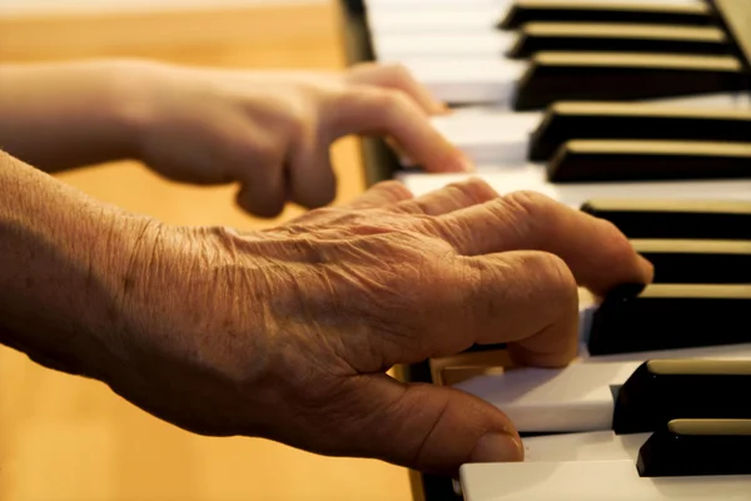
how big is the black piano key at x=622, y=78 lengthwise
I need it in centimetres. Return JSON.
=> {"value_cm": 8.2}
What is the Euclidean distance between the black piano key at x=622, y=78 and the white piano key at x=442, y=45 in centimetres? Return JSON.
=> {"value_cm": 7.2}
